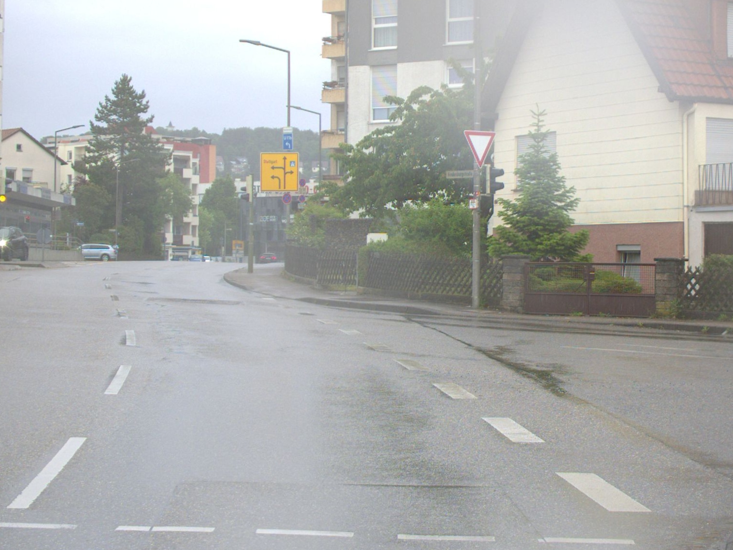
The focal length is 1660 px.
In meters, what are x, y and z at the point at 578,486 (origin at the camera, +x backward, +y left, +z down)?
(-10.28, -1.32, 1.31)

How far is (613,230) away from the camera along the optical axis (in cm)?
3633

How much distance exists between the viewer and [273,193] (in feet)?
209

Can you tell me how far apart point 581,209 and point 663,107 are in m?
3.64

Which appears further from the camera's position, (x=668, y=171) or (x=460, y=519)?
(x=668, y=171)

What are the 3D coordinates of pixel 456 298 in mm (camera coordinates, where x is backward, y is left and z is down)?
(-34025, -1847, 490)

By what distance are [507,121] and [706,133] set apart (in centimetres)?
746

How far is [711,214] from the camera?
33643mm

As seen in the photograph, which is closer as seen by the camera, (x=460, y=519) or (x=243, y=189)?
(x=460, y=519)

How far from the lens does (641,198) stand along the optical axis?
35.4m

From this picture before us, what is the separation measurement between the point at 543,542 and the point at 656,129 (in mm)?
27353

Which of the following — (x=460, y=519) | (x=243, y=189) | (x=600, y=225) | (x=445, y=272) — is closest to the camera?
(x=460, y=519)

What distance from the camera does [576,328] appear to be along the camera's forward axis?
27.0m

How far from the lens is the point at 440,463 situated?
11.2m

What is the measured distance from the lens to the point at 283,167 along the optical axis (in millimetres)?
63656

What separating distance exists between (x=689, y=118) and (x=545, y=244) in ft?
13.5

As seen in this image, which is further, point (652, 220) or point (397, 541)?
point (652, 220)

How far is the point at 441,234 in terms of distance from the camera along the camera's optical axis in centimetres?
3763

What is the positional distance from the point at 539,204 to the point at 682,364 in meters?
14.1

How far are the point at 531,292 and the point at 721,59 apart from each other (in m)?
6.78

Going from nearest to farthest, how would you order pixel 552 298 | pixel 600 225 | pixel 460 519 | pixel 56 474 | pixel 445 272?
pixel 460 519 < pixel 56 474 < pixel 552 298 < pixel 445 272 < pixel 600 225

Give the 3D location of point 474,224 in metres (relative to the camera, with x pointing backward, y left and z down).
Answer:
(-37.68, -2.46, -1.13)

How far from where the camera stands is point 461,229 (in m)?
37.6
